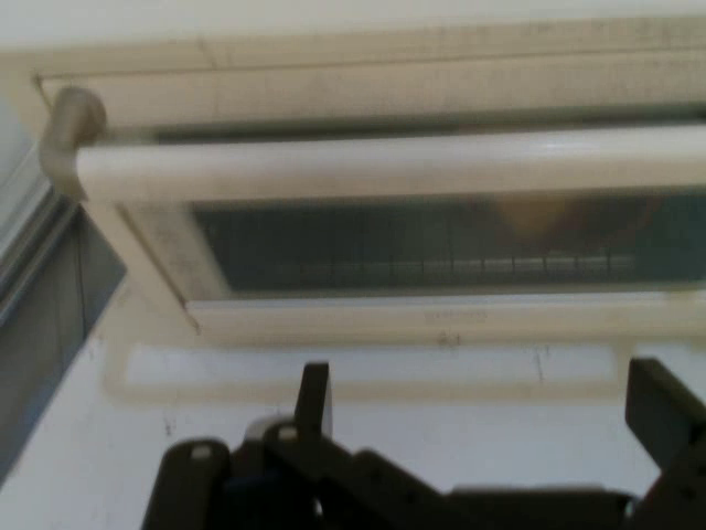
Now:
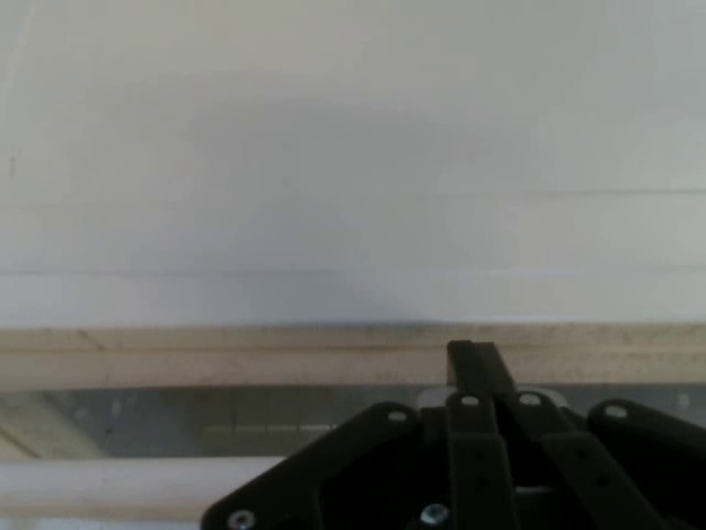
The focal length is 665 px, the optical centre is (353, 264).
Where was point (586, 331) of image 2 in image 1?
[630, 31]
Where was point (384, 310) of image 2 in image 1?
[452, 19]
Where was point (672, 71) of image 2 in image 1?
out of view
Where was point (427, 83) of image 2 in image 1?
out of view
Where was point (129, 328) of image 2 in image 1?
[236, 41]
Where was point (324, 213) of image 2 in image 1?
out of view
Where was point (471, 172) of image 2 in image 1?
out of view
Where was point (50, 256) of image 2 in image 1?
out of view
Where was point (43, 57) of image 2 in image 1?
out of view
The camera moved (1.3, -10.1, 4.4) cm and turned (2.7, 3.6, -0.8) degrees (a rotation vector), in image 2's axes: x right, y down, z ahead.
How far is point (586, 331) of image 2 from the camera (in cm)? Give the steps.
Match in image 1: (630, 31)
Lens distortion: small
With the camera's turn undone = (630, 31) rotated by (-2.7, -3.6, 0.8) degrees = (581, 74)
Parallax in y = 74 - 331 = -257 px
Pixels from centre = 74 - 264 = -190 px
Depth = (focal length * move down - pixels from centre * move ahead) / parallax = (665 * (-10.1) - (-190) * 4.4) / (-257) = (-6716.5 - (-836)) / (-257) = -5880.5 / (-257) = 22.9 cm
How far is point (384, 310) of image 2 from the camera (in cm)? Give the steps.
Match in image 1: (452, 19)
Lens distortion: small
With the camera's turn undone = (452, 19) rotated by (-2.7, -3.6, 0.8) degrees = (412, 57)
Parallax in y = 57 - 310 = -253 px
Pixels from centre = 57 - 264 = -207 px
Depth = (focal length * move down - pixels from centre * move ahead) / parallax = (665 * (-10.1) - (-207) * 4.4) / (-253) = (-6716.5 - (-910.8)) / (-253) = -5805.7 / (-253) = 22.9 cm
